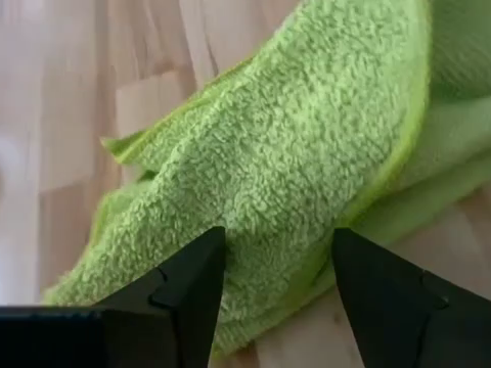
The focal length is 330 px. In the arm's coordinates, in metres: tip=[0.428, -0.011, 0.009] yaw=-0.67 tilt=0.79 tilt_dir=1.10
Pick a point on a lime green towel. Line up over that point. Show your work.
Lime green towel: at (274, 184)
Spot straight below the gripper: (285, 244)
Gap right in the picture ≈ 0.000 m
Gap up in the picture ≈ 0.015 m
Picture right, in the arm's axes = (cos(yaw), sin(yaw)) = (cos(-0.67), sin(-0.67)) = (0.784, -0.621)
Picture up, in the arm's axes = (-sin(yaw), cos(yaw)) = (0.621, 0.784)
Move = gap right × picture right + gap up × picture up = 0.000 × (0.784, -0.621) + 0.015 × (0.621, 0.784) = (0.009, 0.012) m
Target = tip + move = (0.428, -0.011) + (0.009, 0.012) = (0.437, 0.001) m
Length of the move = √(0.009² + 0.012²) = 0.015 m
Lined up before moving (within 0.02 m)? 0.015 < 0.02, so yes
